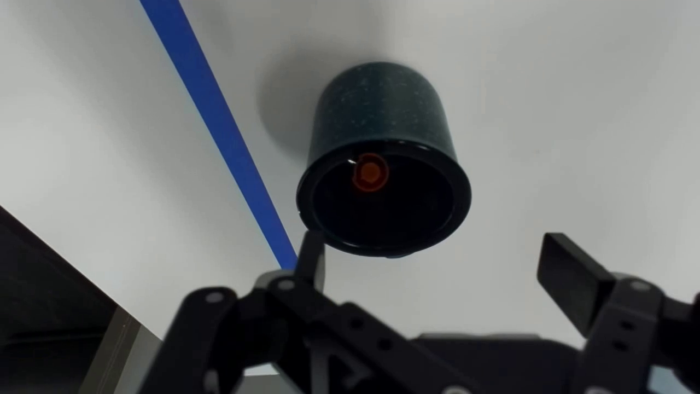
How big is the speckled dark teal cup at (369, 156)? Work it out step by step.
True span ≈ 12.9 cm
Edge pixels: (341, 74), (404, 254)
Apparent span = √((404 - 341)² + (254 - 74)²) = 191 px
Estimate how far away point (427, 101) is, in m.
0.25
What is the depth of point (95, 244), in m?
0.43
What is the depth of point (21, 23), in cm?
26.0
